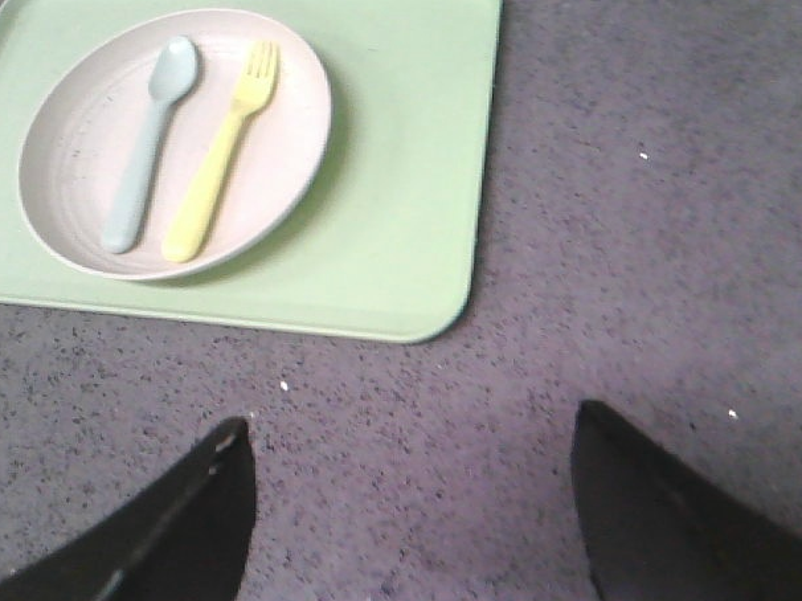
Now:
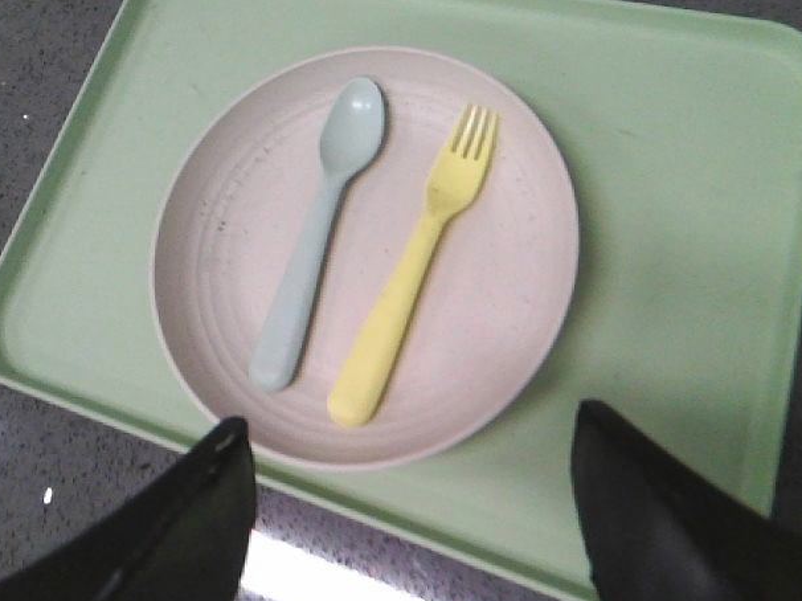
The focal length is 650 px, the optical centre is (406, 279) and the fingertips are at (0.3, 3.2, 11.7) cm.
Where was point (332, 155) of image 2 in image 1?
[158, 90]
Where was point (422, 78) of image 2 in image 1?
[222, 30]
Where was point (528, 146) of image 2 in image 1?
[301, 62]
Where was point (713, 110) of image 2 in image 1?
[428, 27]
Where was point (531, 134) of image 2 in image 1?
[302, 54]
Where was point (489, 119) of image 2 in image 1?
[272, 49]
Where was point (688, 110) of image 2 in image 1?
[412, 30]
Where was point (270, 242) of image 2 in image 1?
[116, 161]
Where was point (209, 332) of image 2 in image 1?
[69, 225]
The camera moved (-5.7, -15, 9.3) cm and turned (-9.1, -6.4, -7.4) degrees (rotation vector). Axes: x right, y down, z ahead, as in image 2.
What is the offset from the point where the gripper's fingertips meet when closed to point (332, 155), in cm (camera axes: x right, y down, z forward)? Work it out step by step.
Match in image 1: (158, 90)
Lens distortion: small
With the camera's turn undone = (158, 90) rotated by (9.1, 6.4, 7.4) degrees = (259, -47)
Parallax in y = -47 - 155 = -202 px
Pixels from centre = -47 - 279 = -326 px
Depth = (focal length * move down - pixels from centre * move ahead) / parallax = (650 * (-15) - (-326) * 9.3) / (-202) = (-9750 - (-3031.8)) / (-202) = -6718.2 / (-202) = 33.3 cm
Right of the camera = (x - centre x) * depth / focal length = (332 - 406) * 33.3 / 650 = -3.8 cm
Down from the camera = (y - centre y) * depth / focal length = (155 - 279) * 33.3 / 650 = -6.4 cm
Offset = (right, down, depth) - fingertips = (-3.8, -6.4, 33.3) - (0.3, 3.2, 11.7) = (-4.1, -9.6, 21.6) cm
Would closing now pinch that exact spot? no
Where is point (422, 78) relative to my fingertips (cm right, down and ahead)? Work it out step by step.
Match in image 1: (222, 30)
Lens distortion: small
With the camera's turn undone = (222, 30) rotated by (9.1, 6.4, 7.4) degrees = (329, -108)
Parallax in y = -108 - 78 = -186 px
Pixels from centre = -108 - 279 = -387 px
Depth = (focal length * move down - pixels from centre * move ahead) / parallax = (650 * (-15) - (-387) * 9.3) / (-186) = (-9750 - (-3599.1)) / (-186) = -6150.9 / (-186) = 33.1 cm
Right of the camera = (x - centre x) * depth / focal length = (422 - 406) * 33.1 / 650 = 0.8 cm
Down from the camera = (y - centre y) * depth / focal length = (78 - 279) * 33.1 / 650 = -10.2 cm
Offset = (right, down, depth) - fingertips = (0.8, -10.2, 33.1) - (0.3, 3.2, 11.7) = (0.5, -13.4, 21.4) cm
Would closing now pinch that exact spot? no
